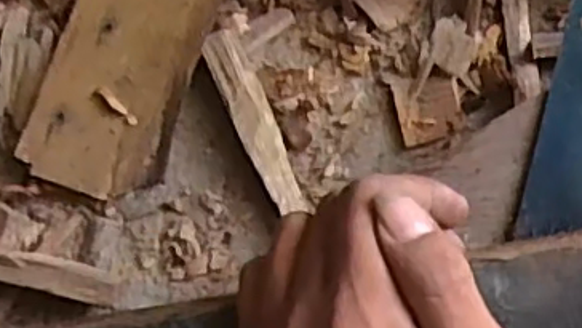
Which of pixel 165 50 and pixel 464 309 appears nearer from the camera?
pixel 464 309

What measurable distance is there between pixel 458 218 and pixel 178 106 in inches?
6.69

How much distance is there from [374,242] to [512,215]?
11.7 centimetres

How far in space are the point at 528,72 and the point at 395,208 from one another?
15.1cm

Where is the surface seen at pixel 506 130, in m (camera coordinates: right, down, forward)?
(0.089, -0.014, 0.364)

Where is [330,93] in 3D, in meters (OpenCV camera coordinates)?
(0.018, -0.033, 0.416)

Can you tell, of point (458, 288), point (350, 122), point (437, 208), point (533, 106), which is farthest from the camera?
point (350, 122)

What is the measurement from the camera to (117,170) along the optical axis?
1.404ft

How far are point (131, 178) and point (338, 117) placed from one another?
100 millimetres

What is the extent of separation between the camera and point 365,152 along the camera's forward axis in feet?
1.36

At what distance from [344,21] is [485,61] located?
2.69 inches

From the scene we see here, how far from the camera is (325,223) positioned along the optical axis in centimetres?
28.4

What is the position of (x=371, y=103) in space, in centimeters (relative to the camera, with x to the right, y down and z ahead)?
(3.7, -2.8, 41.2)

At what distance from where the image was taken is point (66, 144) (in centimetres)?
43.0

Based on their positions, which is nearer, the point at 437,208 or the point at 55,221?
the point at 437,208

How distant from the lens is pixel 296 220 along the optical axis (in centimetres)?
30.4

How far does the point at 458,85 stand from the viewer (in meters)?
0.40

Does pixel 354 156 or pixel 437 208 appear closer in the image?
pixel 437 208

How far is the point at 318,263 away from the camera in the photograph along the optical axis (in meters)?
0.28

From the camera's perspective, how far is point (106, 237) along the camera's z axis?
434 millimetres

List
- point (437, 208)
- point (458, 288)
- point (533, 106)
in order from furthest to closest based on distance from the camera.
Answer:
point (533, 106), point (437, 208), point (458, 288)

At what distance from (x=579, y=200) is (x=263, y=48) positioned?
6.40 inches

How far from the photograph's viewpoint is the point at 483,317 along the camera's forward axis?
25.8 centimetres
